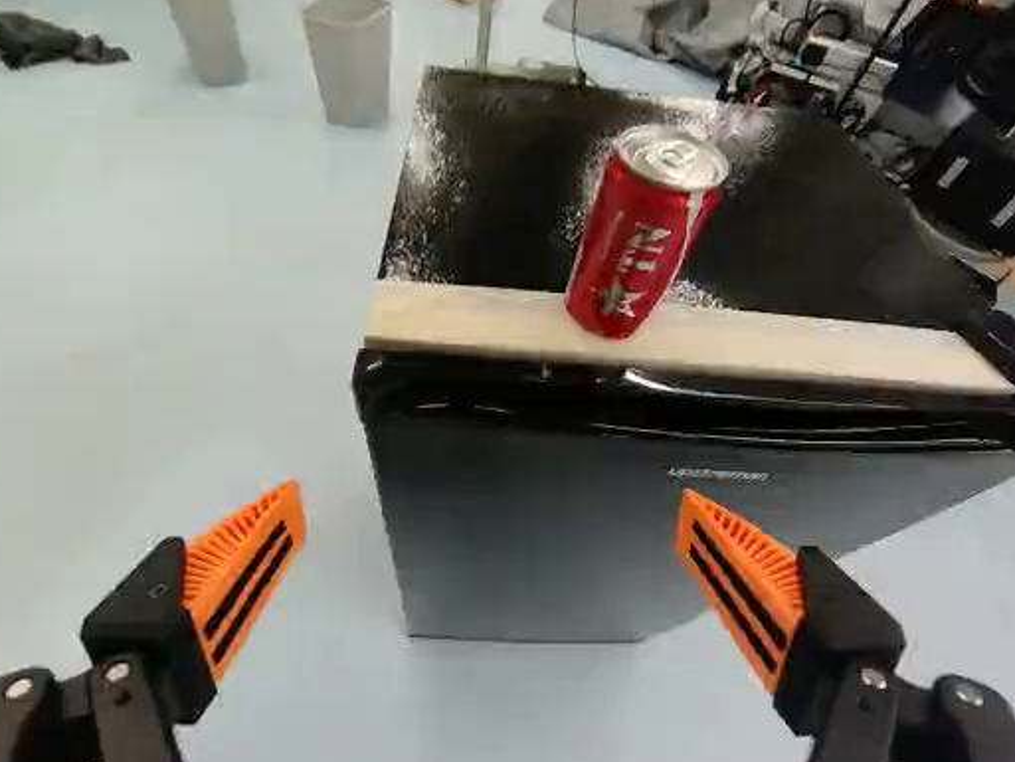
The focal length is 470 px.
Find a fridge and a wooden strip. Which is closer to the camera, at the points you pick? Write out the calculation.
Fridge: pixel (527, 563), depth: about 50.1 cm
Wooden strip: pixel (831, 353), depth: about 30.9 cm
Compare the depths: 30.9 < 50.1
Closer: wooden strip
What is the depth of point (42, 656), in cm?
79.9
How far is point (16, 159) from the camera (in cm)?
157.9
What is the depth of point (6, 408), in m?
1.05
